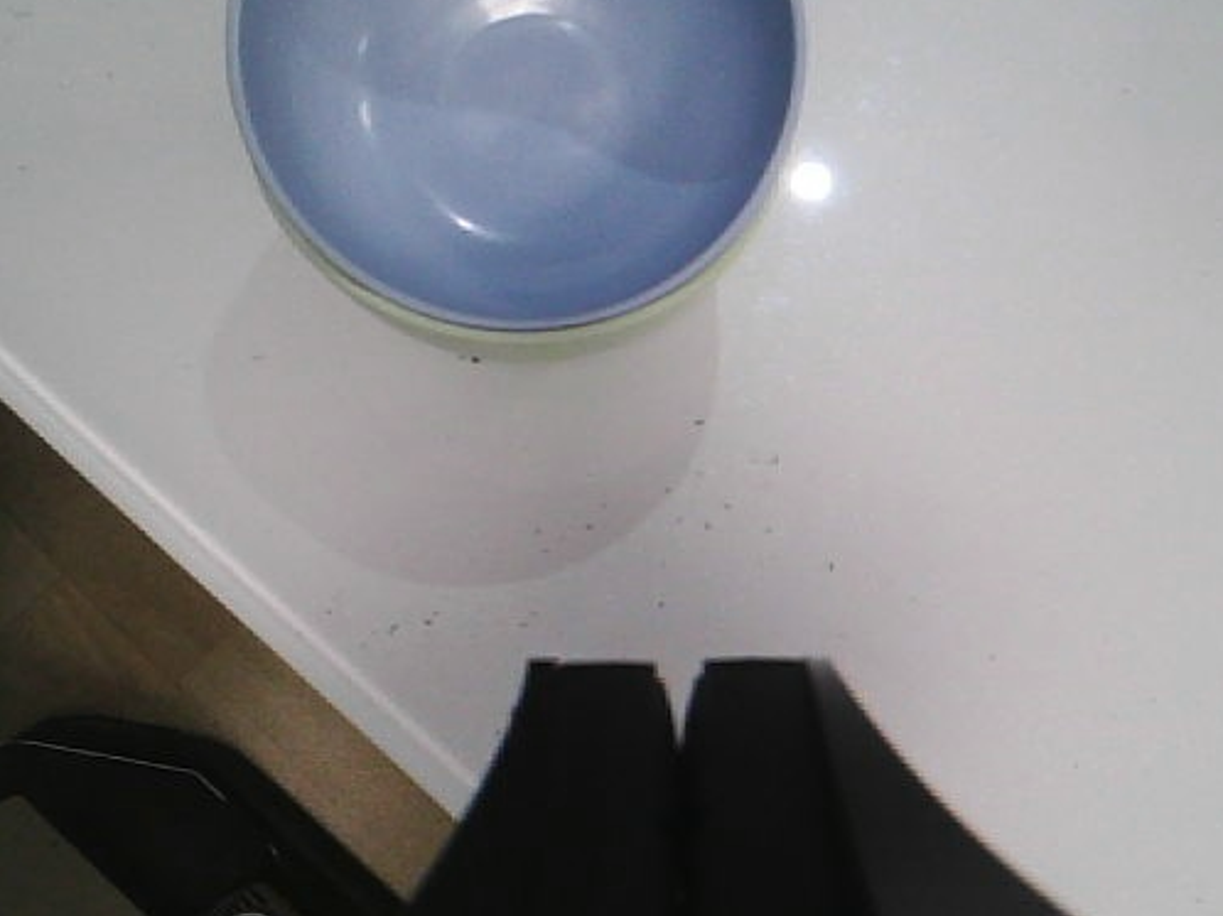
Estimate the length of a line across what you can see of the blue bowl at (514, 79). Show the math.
Real span ~ 13.0 cm
Opposite edges: (234, 98), (794, 98)
Span in the image = 794 - 234 = 560 px
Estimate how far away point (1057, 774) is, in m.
0.31
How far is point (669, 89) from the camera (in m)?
0.34
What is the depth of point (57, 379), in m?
0.33
